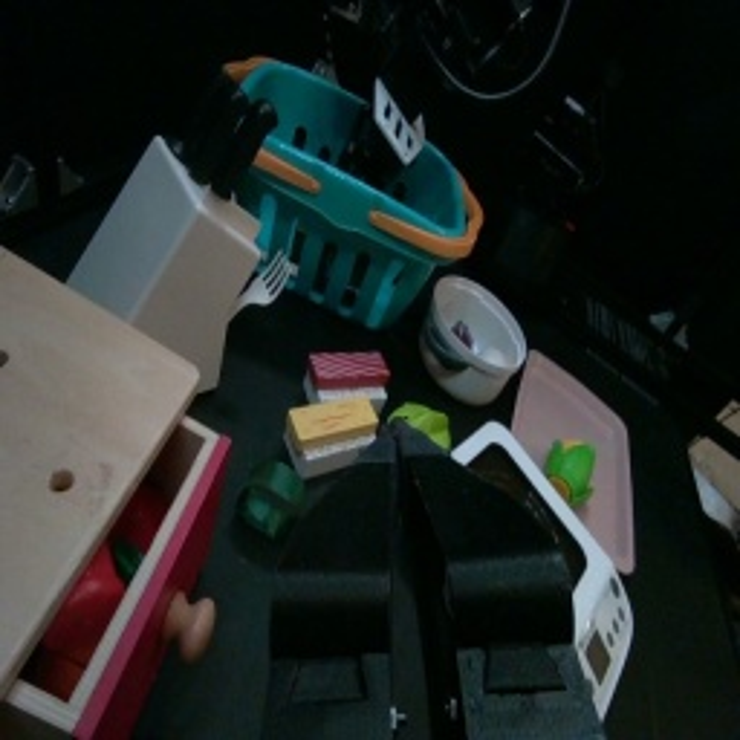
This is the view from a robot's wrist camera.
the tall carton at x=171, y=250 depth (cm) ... 30
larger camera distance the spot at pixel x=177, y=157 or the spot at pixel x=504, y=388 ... spot at pixel x=504, y=388
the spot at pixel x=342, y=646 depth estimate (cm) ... 7
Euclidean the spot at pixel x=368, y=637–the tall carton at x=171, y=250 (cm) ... 28
